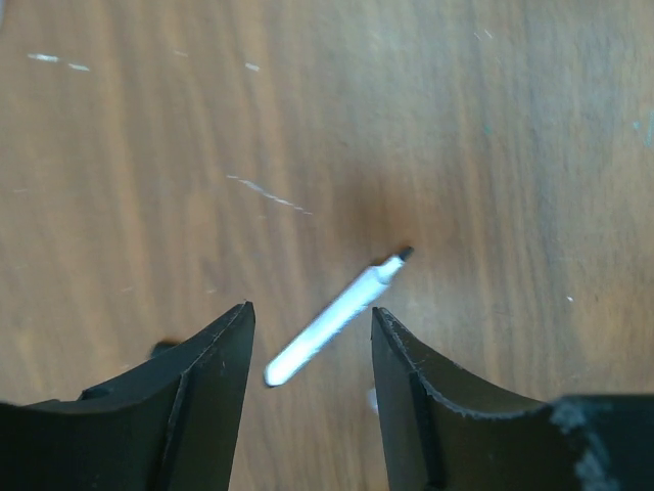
**Depth estimate for the point at (264, 262), please.
A. 108 millimeters B. 210 millimeters C. 405 millimeters**
B.

**Depth estimate for the point at (128, 62), please.
A. 94 millimeters B. 196 millimeters**
B.

**Depth estimate for the point at (594, 77), please.
A. 328 millimeters B. 149 millimeters C. 68 millimeters**
B.

**Depth estimate for the point at (139, 107), please.
A. 344 millimeters B. 202 millimeters**
B.

